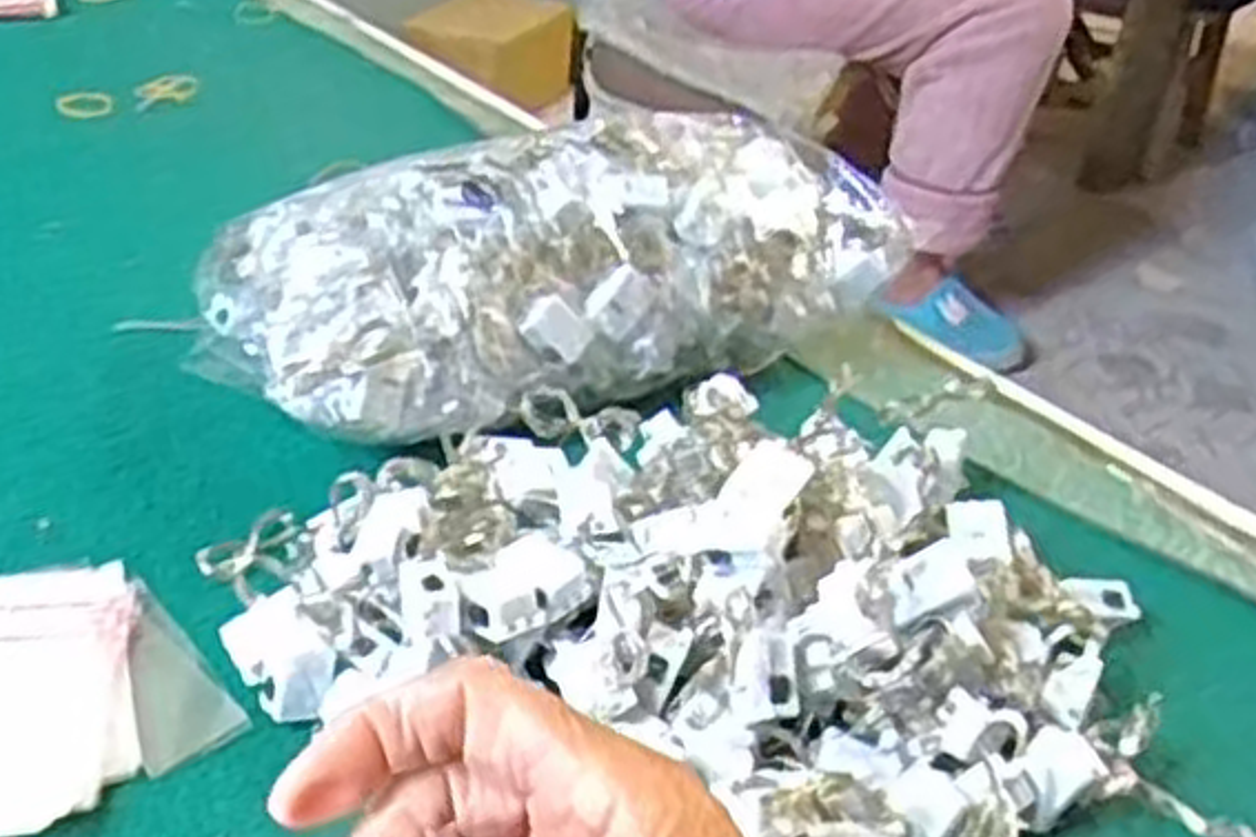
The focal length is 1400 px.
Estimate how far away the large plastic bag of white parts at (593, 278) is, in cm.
59.3
